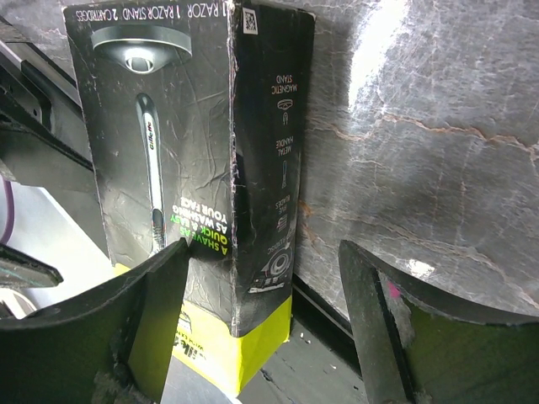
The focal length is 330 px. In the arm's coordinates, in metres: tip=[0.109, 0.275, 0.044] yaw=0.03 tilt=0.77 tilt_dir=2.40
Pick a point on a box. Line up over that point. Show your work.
Box: pixel (194, 88)
Where the gripper would land: (264, 248)
Offset right in the picture ~ -0.016 m
Offset up in the picture ~ 0.069 m
Picture right, in the arm's axes = (cos(yaw), sin(yaw)) = (cos(0.03), sin(0.03)) = (1.000, 0.030)
Picture up, in the arm's axes = (-sin(yaw), cos(yaw)) = (-0.030, 1.000)
Move = offset right * picture right + offset up * picture up = -0.016 * (1.000, 0.030) + 0.069 * (-0.030, 1.000) = (-0.018, 0.069) m
Target = tip + move = (0.109, 0.275) + (-0.018, 0.069) = (0.091, 0.344) m
Length of the move = sqrt((-0.018)**2 + 0.069**2) = 0.071 m
Lined up already (within 0.02 m)? 0.071 >= 0.02, so no
